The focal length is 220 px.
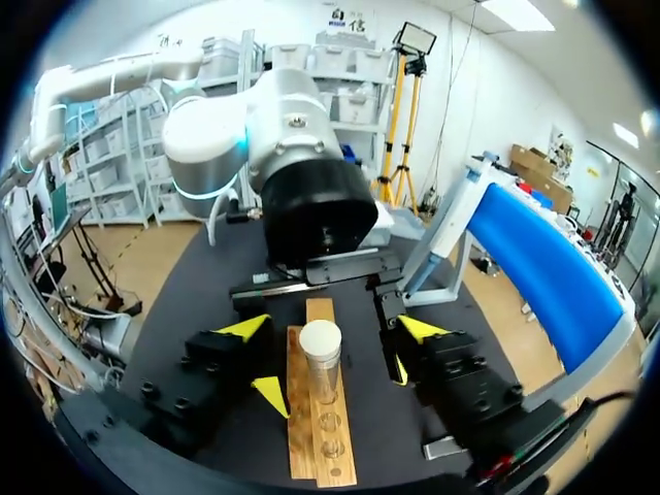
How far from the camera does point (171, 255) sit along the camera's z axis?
1519 mm

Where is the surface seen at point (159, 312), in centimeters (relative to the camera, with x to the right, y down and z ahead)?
(-34.6, 14.2, 30.8)

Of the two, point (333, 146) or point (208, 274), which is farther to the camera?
point (208, 274)

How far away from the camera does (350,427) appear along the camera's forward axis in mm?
206

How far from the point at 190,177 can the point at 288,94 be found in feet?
0.478

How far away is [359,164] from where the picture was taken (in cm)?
180.4

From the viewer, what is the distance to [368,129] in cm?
153.5

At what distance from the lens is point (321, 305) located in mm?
281

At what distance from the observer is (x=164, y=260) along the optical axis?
4.770 ft

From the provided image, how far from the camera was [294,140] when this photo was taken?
16.4 centimetres

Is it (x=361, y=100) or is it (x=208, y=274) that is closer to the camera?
(x=208, y=274)

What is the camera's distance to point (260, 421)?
202 millimetres

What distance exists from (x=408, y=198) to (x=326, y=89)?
1.531 meters

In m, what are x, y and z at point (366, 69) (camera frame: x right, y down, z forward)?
(0.247, -1.320, 1.281)

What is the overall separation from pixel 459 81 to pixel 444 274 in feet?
8.407

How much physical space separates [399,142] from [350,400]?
91.69 inches

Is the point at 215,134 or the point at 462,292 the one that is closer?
the point at 215,134
